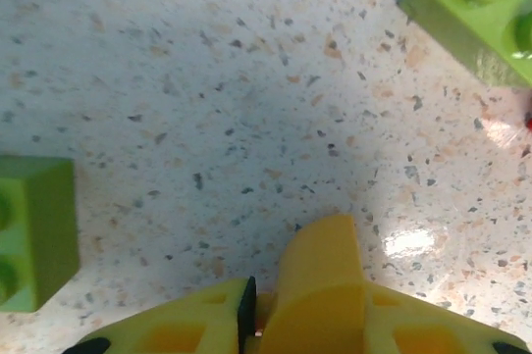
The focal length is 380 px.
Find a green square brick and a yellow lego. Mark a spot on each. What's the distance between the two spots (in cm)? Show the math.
Green square brick: pixel (29, 246), depth ≈ 8.2 cm
Yellow lego: pixel (332, 334), depth ≈ 6.8 cm
Gap in the image plane ≈ 6.5 cm
Depth gap = 8.2 − 6.8 = 1.4 cm
Straight-line distance = √(gap in the image plane² + depth gap²) = √(6.5² + 1.4²) = 6.6 cm
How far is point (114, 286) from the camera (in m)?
0.10
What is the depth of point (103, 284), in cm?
10.4
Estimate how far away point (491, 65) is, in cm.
8.2
